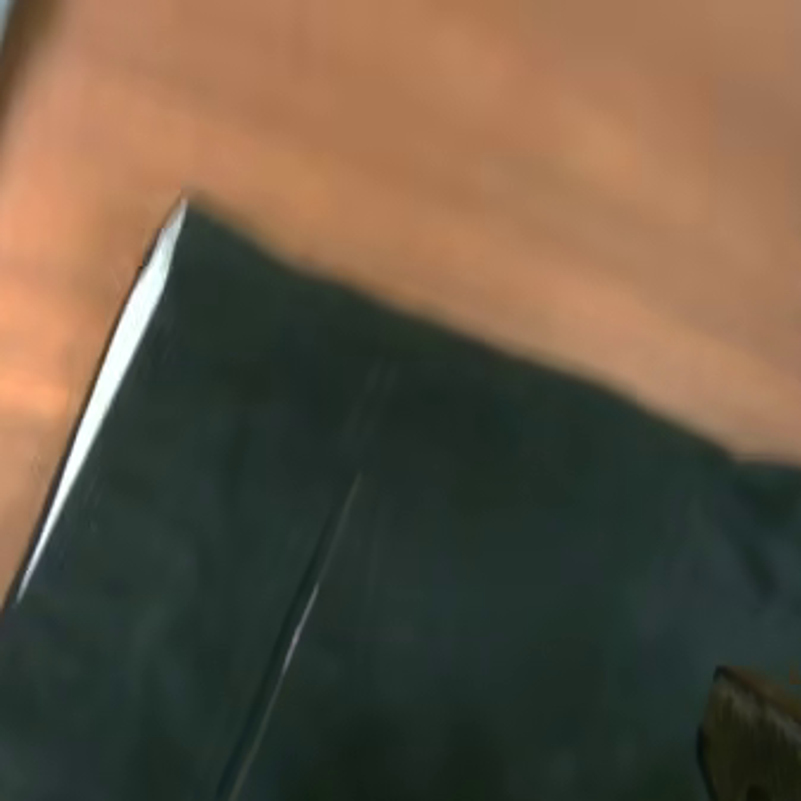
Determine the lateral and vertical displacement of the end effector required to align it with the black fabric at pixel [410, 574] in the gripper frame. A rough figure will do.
Right 0.03 metres and down 0.12 metres
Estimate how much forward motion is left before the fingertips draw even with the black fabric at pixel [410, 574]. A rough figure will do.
0.19 metres
